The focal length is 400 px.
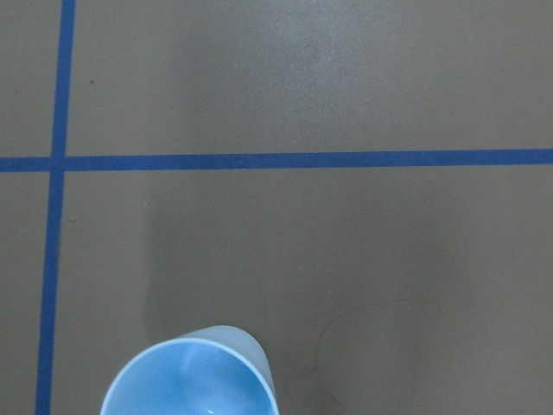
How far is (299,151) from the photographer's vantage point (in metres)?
0.261

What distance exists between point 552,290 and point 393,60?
176 mm

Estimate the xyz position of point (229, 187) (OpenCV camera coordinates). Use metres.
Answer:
(-0.031, -0.012, 0.260)

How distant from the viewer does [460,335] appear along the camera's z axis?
0.245 m

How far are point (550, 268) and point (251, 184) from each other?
0.195 metres

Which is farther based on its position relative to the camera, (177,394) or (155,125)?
(155,125)

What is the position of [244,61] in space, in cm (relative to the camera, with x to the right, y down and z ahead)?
(-2.2, -9.7, 26.8)

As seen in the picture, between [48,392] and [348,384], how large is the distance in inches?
7.46

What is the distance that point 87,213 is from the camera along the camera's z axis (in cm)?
26.3

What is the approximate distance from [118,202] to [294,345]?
14.6cm

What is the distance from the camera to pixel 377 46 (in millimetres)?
266

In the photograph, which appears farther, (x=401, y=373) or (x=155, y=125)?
(x=155, y=125)

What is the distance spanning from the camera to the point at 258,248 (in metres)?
0.256

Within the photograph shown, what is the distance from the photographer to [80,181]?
26.5cm

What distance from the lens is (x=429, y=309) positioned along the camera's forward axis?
247 mm

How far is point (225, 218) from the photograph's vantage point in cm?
25.8

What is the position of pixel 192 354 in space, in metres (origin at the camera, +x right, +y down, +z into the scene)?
(-0.053, 0.093, 0.249)

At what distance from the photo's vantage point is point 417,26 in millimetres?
266

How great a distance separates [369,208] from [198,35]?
0.538ft

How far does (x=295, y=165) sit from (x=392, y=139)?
2.58 inches
